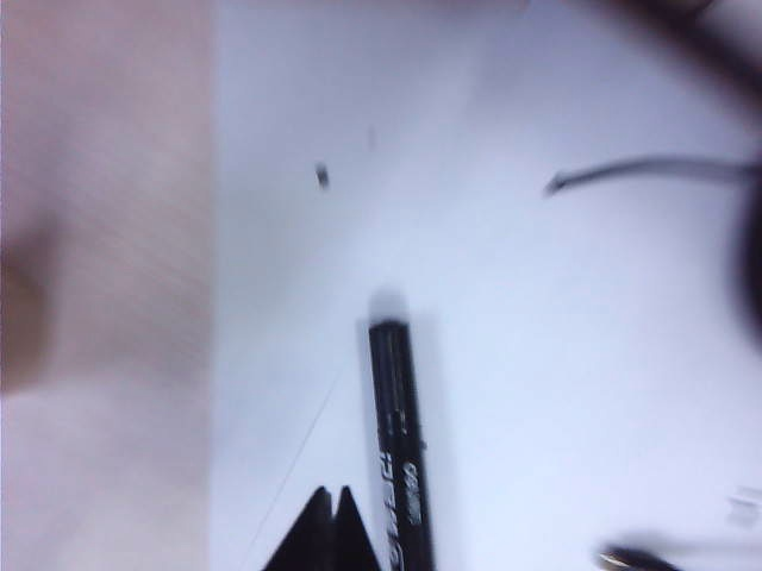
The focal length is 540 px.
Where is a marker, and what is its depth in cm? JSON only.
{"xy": [400, 445], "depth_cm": 19.3}
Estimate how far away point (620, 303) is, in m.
0.203
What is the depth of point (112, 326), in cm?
20.2
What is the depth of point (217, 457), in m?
0.208
